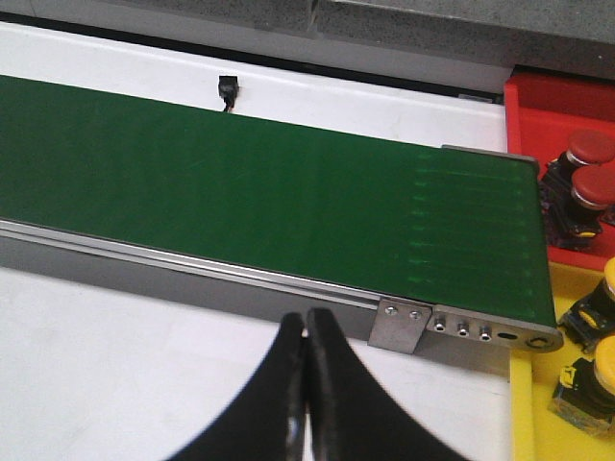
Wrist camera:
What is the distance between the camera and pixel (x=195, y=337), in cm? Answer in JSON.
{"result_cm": 35.7}

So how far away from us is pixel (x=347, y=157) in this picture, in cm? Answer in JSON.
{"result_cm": 38.0}

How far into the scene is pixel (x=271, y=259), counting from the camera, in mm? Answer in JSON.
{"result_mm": 319}

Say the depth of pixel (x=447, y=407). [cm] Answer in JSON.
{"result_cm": 32.9}

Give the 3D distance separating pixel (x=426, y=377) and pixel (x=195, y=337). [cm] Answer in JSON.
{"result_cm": 17.2}

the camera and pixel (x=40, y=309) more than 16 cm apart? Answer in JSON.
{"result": true}

